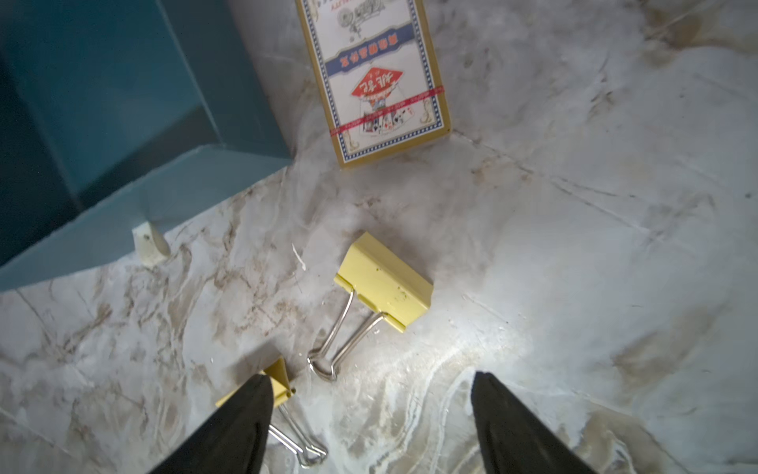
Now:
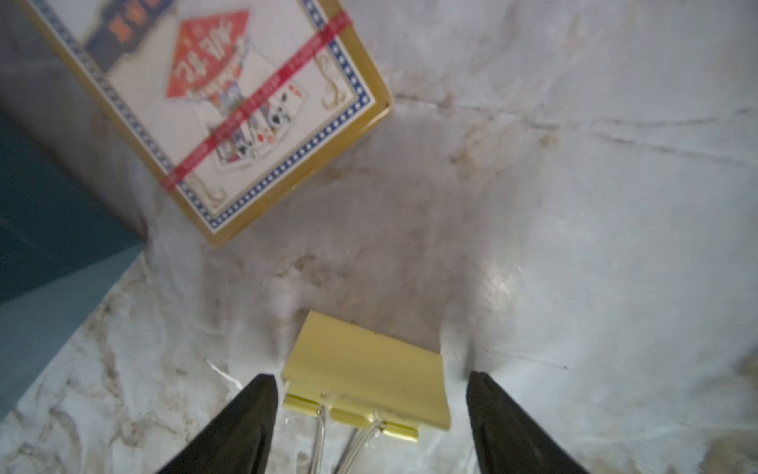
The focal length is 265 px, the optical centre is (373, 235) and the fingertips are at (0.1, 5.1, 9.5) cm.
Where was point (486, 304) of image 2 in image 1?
[469, 263]
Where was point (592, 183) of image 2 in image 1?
[545, 209]
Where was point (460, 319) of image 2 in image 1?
[451, 267]
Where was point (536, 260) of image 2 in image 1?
[504, 244]
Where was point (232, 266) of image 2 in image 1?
[332, 191]
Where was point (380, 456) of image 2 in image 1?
[373, 349]
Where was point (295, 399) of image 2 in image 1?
[341, 279]
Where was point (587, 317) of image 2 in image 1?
[526, 292]
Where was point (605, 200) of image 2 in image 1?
[550, 221]
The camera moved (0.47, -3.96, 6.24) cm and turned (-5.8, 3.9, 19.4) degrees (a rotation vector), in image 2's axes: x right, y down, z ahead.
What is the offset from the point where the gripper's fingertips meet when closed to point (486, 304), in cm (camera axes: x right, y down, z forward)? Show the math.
Same point in image 1: (469, 263)
Lens distortion: small
Without the rotation = (469, 263) rotated by (5.8, -3.9, -19.4) degrees = (449, 207)
Disparity in y = 207 − 304 = -97 px
Pixels from centre = 207 − 235 = -28 px
Depth = (focal length × move down − pixels from centre × move ahead) / disparity = (265 × (-3.96) − (-28) × 6.24) / (-97) = (-1049.4 − (-174.72)) / (-97) = -874.68 / (-97) = 9.0 cm
Right of the camera ≈ 3.9 cm
Down from the camera ≈ 2.2 cm
From the fingertips = (right, down, depth) − fingertips = (3.9, 2.2, 9.0) − (0.1, 5.1, 9.5) = (3.8, -2.9, -0.5) cm
Between the fingers? no
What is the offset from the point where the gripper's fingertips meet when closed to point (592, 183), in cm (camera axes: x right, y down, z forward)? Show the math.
Same point in image 1: (545, 209)
Lens distortion: small
Without the rotation = (545, 209) rotated by (5.8, -3.9, -19.4) degrees = (502, 131)
Disparity in x = 502 − 592 = -90 px
Pixels from centre = 502 − 373 = 129 px
Depth = (focal length × move right − pixels from centre × move ahead) / disparity = (265 × 0.47 − 129 × 6.24) / (-90) = (124.55 − 804.96) / (-90) = -680.41 / (-90) = 7.6 cm
Right of the camera = (x − centre x) × depth / focal length = (592 − 373) × 7.6 / 265 = 6.3 cm
Down from the camera = (y − centre y) × depth / focal length = (183 − 235) × 7.6 / 265 = -1.5 cm
From the fingertips = (right, down, depth) − fingertips = (6.3, -1.5, 7.6) − (0.1, 5.1, 9.5) = (6.2, -6.6, -1.9) cm
Between the fingers? no
